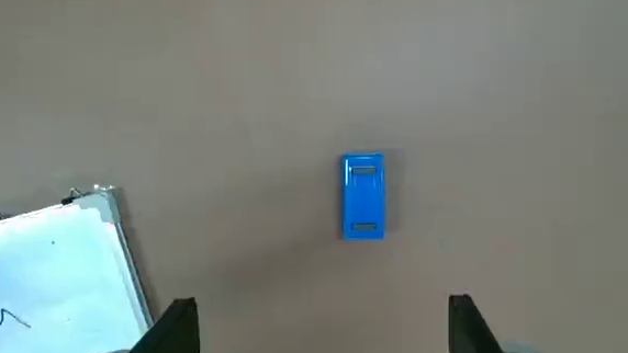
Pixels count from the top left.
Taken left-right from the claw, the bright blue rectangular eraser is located 2.2 cm to the right.
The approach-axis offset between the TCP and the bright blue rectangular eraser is 36.7 cm.
